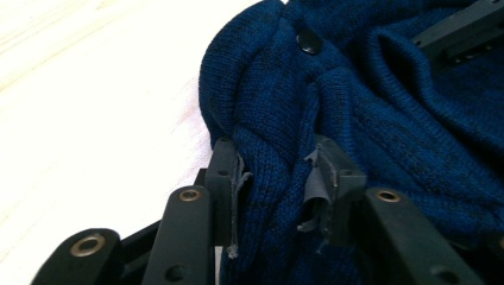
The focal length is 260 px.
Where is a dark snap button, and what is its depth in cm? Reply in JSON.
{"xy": [309, 40], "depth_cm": 9.5}
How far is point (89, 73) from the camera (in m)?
0.136
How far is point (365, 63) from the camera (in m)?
0.099
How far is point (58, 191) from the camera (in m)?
0.112
